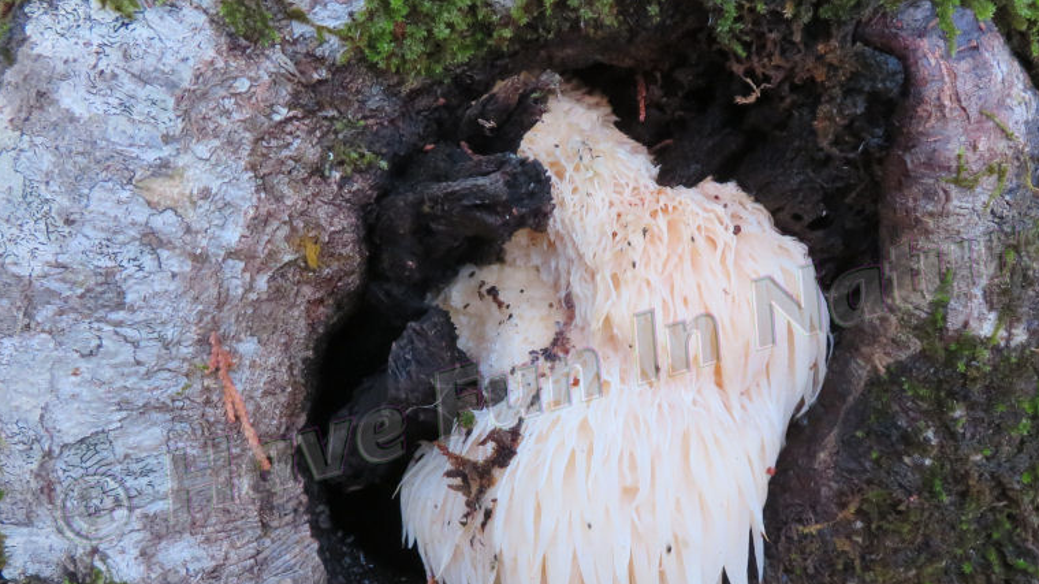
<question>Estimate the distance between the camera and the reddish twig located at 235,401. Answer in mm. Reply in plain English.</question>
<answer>Along the camera's viewing axis, the reddish twig located at 235,401 is 292 millimeters out.</answer>
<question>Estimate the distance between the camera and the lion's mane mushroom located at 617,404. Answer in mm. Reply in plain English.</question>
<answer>Relative to the camera, the lion's mane mushroom located at 617,404 sits at a depth of 317 millimeters.</answer>
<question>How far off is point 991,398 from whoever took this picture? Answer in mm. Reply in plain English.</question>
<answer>In camera coordinates, point 991,398 has a depth of 307 millimeters.</answer>
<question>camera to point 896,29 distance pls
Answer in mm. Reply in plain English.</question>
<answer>The z-distance from the camera to point 896,29 is 286 millimeters.</answer>
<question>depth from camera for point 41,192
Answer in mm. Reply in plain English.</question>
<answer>Measured from the camera, point 41,192 is 268 millimeters away.</answer>
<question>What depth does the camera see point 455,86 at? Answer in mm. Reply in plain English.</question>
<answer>Along the camera's viewing axis, point 455,86 is 305 millimeters out.</answer>
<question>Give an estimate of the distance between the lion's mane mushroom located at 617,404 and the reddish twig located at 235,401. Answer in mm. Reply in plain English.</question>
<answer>As the crow flies, the lion's mane mushroom located at 617,404 to the reddish twig located at 235,401 is 101 millimeters.</answer>
